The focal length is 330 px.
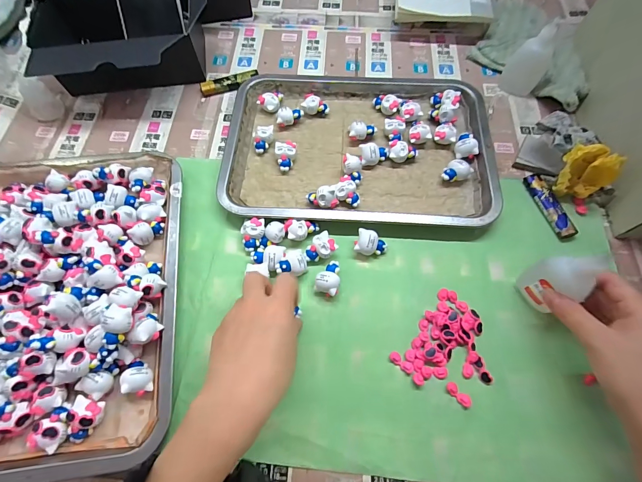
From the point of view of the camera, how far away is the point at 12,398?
27.7 centimetres

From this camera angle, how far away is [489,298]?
1.085 feet

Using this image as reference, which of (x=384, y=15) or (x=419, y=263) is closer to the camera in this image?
(x=419, y=263)

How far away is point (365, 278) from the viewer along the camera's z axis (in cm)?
34.1

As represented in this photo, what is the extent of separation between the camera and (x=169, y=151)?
0.407 meters

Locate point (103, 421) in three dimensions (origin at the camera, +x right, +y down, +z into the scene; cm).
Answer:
(-18.9, 15.7, 28.6)

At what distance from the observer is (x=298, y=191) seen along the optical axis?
1.257 ft

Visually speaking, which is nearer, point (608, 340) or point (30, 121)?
point (608, 340)

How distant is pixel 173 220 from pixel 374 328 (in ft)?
0.772

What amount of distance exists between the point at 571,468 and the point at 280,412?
0.245 metres

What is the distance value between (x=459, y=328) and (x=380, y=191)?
0.556ft

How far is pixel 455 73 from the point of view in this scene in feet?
1.535

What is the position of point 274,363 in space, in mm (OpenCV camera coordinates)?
(-32, 85, 229)

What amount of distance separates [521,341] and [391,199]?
0.630 ft

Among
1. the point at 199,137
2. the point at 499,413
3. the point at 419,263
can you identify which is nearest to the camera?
the point at 499,413

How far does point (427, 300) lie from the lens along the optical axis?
1.083ft

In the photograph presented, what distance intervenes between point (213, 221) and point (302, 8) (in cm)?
39.8

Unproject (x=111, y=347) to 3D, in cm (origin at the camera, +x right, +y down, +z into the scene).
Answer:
(-17.4, 8.8, 27.2)

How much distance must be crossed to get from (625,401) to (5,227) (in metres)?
0.550

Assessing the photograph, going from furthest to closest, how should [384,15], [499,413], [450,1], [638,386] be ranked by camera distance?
[384,15], [450,1], [499,413], [638,386]

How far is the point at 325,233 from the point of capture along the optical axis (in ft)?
1.136

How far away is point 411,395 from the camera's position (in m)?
0.294

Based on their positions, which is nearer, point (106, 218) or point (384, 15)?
point (106, 218)
